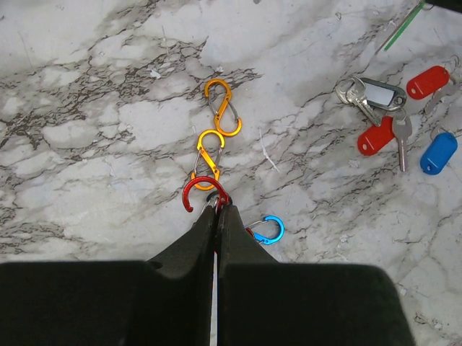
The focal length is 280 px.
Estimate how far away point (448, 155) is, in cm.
26.7
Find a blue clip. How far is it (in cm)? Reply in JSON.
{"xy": [267, 231], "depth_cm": 23.8}
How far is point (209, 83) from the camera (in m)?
0.24
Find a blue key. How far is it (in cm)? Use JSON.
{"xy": [438, 153], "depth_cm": 26.6}
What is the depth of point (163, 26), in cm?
24.4
